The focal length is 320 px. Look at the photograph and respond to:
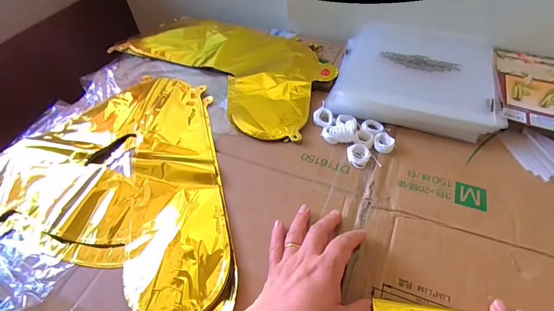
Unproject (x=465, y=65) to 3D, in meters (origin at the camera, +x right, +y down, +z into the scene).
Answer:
(0.295, -0.140, 0.506)

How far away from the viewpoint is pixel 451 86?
0.467m

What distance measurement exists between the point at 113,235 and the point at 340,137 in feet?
0.996

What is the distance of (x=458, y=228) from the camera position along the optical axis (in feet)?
1.154

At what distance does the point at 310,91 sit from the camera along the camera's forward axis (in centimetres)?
50.3

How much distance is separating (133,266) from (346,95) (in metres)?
0.347

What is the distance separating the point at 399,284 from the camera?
319 millimetres

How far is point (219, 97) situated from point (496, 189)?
1.314 ft

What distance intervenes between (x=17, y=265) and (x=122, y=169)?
0.150m

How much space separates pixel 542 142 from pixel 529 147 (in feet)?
0.072

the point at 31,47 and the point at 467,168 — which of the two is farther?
the point at 31,47

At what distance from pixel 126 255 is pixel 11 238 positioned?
0.502 feet

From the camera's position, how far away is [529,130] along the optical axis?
17.23 inches

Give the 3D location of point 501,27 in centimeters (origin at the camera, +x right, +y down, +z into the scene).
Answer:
(42.9, -24.5, 62.0)

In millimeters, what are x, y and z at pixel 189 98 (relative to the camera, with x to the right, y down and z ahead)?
(-139, -91, 517)

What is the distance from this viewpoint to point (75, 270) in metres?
0.351

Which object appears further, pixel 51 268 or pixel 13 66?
pixel 13 66

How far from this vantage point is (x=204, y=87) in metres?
0.534

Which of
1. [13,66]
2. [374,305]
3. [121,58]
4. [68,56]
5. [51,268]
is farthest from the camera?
[68,56]

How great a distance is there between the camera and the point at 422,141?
439 millimetres

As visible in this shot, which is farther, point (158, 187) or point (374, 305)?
point (158, 187)

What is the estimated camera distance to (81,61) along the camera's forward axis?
1139mm

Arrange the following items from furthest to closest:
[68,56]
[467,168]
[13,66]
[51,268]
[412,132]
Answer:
[68,56] → [13,66] → [412,132] → [467,168] → [51,268]
